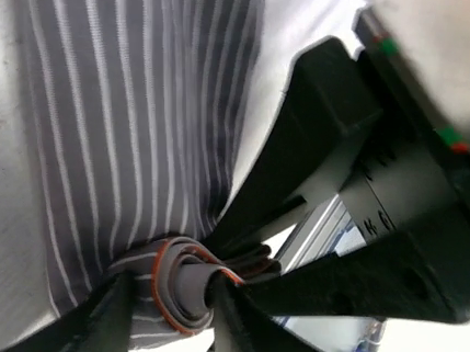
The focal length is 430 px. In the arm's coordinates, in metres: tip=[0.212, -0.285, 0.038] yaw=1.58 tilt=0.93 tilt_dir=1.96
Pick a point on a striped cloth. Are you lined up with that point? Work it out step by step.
Striped cloth: pixel (140, 54)
Going straight down, the gripper lands at: (122, 250)
Offset right in the image: about 0.008 m
Offset up in the image: about 0.071 m
Image right, in the arm's axes = (cos(yaw), sin(yaw)) = (cos(1.58), sin(1.58)) = (-0.009, 1.000)
Image up, in the arm's axes = (-sin(yaw), cos(yaw)) = (-1.000, -0.009)
Move = offset right * image right + offset up * image up = 0.008 * (-0.009, 1.000) + 0.071 * (-1.000, -0.009) = (-0.071, 0.007) m
New position = tip + move = (0.212, -0.285) + (-0.071, 0.007) = (0.141, -0.278) m
Distance to move = sqrt((-0.071)^2 + 0.007^2) = 0.071 m
Lined up (within 0.02 m)? 0.071 >= 0.02, so no
